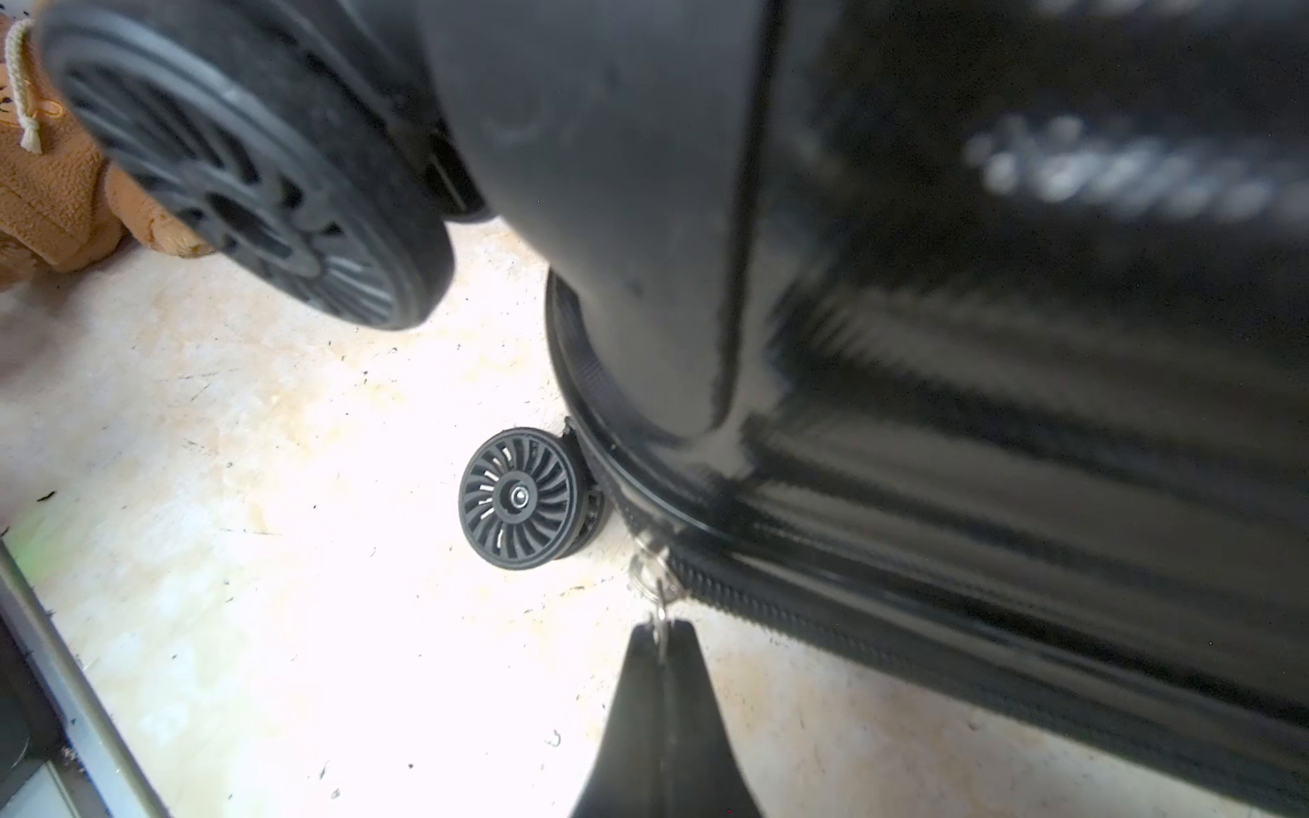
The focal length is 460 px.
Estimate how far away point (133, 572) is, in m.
0.228
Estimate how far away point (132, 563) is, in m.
0.230
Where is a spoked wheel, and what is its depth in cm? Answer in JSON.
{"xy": [534, 504], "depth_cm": 18.5}
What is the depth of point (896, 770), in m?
0.172
